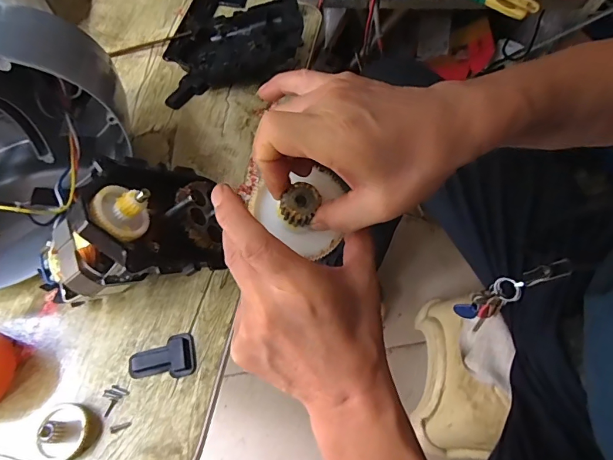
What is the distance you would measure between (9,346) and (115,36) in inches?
18.01

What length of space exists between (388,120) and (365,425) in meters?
0.183

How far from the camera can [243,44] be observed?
1.838 ft

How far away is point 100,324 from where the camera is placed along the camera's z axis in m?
0.416

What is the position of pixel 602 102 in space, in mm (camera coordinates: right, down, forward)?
(229, -99, 309)

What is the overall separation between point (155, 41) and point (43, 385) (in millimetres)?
481

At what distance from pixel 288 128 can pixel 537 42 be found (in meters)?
1.015

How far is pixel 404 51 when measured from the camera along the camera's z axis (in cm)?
98.8

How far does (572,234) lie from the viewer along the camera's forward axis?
0.464 metres

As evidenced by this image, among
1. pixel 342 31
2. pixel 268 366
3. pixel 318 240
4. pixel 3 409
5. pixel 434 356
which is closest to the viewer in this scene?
pixel 268 366

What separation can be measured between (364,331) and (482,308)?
13.72 inches

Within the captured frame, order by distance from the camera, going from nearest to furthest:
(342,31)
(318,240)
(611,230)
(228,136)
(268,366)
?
1. (268,366)
2. (318,240)
3. (611,230)
4. (228,136)
5. (342,31)

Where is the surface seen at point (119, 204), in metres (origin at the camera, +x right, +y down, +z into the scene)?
(-0.147, -0.021, 0.320)

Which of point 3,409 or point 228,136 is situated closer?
point 3,409

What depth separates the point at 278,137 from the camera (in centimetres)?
23.6

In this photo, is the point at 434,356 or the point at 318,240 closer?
the point at 318,240

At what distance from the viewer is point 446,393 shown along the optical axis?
0.690m

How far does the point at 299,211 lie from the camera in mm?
297

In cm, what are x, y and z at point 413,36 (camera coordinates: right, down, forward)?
(26.4, -47.7, 97.5)

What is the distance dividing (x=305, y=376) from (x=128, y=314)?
23.8cm

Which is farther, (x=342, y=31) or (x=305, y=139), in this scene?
(x=342, y=31)

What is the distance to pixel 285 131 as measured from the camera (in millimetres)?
235

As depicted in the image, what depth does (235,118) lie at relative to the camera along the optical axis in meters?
0.536
